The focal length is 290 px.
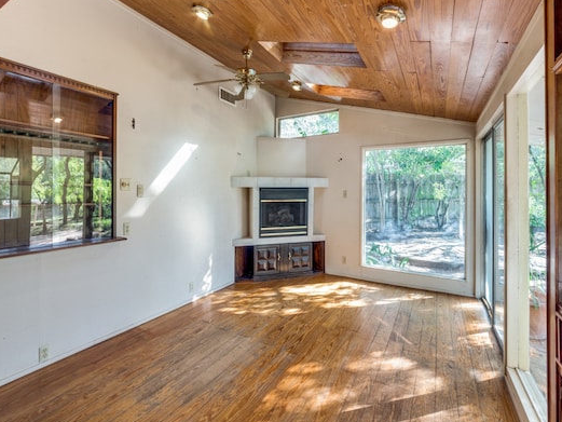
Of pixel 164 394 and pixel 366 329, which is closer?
pixel 164 394

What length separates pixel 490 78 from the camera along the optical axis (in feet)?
7.36

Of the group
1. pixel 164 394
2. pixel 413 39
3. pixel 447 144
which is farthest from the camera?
pixel 447 144

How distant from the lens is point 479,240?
12.4ft

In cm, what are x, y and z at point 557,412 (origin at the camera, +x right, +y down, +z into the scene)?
(121, 87, 128)

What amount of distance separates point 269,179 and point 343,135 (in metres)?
1.47

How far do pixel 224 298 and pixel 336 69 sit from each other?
3135mm

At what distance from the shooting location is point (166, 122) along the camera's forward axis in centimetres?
339

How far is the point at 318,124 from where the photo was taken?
5098 millimetres

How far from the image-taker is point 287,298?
396cm

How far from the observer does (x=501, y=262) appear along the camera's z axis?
2.67 metres

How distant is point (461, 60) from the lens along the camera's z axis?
1.99m

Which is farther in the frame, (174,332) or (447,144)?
(447,144)

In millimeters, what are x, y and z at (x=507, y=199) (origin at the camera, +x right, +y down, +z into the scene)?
(1716, -95, 2141)

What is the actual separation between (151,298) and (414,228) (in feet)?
12.1

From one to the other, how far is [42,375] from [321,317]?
2515 mm

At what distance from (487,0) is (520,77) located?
0.64 meters

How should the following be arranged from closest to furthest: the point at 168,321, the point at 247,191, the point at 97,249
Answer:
the point at 97,249 → the point at 168,321 → the point at 247,191

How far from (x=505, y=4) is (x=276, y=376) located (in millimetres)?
2752

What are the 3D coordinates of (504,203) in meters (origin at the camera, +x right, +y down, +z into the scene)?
(1.78, -0.07, 2.25)

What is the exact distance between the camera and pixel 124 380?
2.32m

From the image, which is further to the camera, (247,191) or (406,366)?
(247,191)

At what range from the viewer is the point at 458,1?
4.46 feet
